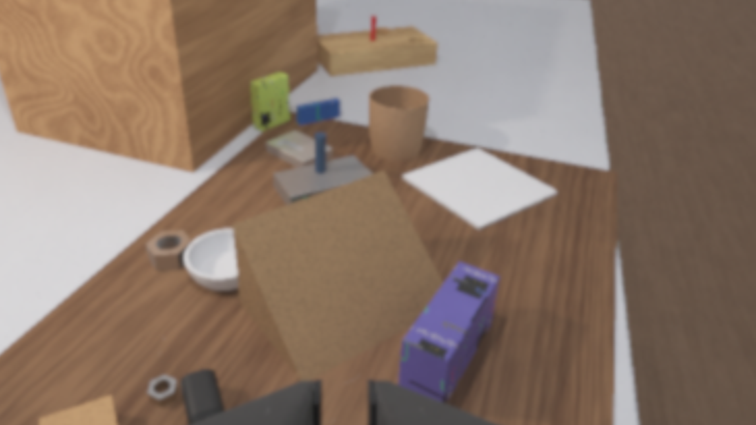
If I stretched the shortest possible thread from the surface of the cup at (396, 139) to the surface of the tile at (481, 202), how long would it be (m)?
0.025

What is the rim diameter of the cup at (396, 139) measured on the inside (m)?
0.062

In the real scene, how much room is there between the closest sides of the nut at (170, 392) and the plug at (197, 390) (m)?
0.005

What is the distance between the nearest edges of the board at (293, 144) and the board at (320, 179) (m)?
0.017

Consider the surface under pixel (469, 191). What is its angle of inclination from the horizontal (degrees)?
0

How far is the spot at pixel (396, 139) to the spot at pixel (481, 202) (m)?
0.113

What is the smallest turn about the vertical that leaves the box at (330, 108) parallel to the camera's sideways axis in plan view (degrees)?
30

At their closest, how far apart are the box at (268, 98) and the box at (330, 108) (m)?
0.011

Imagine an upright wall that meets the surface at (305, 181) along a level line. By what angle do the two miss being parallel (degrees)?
89

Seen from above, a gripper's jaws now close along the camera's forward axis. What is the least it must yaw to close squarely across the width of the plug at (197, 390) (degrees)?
66

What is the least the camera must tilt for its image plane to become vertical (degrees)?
34

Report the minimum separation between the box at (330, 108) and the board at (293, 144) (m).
0.034

